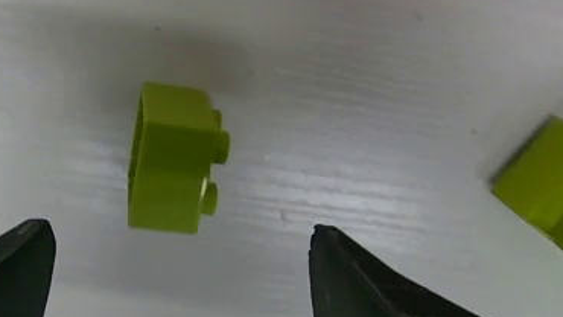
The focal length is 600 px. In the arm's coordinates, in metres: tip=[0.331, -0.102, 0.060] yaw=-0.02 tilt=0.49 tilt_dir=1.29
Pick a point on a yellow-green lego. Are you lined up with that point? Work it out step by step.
Yellow-green lego: at (178, 134)
Spot straight below the gripper: (169, 213)
Error right in the image ~ 0.003 m
Error up in the image ~ 0.023 m
Image right, in the arm's axes = (cos(yaw), sin(yaw)) = (cos(-0.02), sin(-0.02)) = (1.000, -0.020)
Image up, in the arm's axes = (-sin(yaw), cos(yaw)) = (0.020, 1.000)
Move = error right * image right + error up * image up = 0.003 * (1.000, -0.020) + 0.023 * (0.020, 1.000) = (0.003, 0.023) m
New position = tip + move = (0.331, -0.102) + (0.003, 0.023) = (0.334, -0.079) m
Distance to move = sqrt(0.003**2 + 0.023**2) = 0.023 m
Lined up (within 0.02 m)? 0.023 >= 0.02, so no
